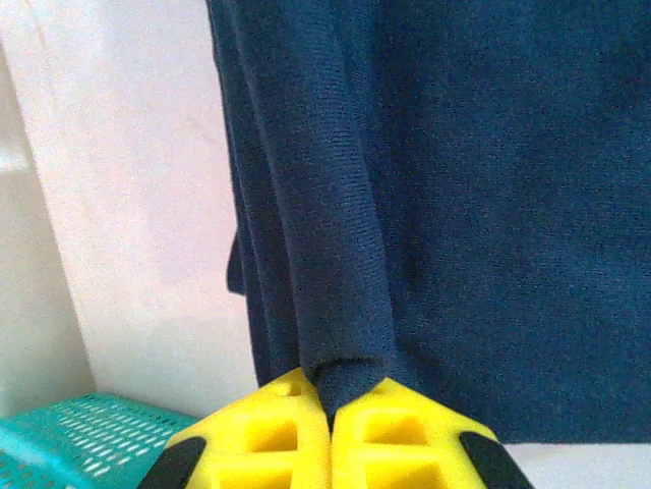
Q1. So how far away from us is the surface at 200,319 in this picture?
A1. Approximately 301 millimetres

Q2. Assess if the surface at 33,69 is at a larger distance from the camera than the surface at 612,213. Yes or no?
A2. Yes

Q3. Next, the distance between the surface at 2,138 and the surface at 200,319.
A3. Approximately 276 millimetres

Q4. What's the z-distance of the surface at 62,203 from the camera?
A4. Approximately 367 millimetres

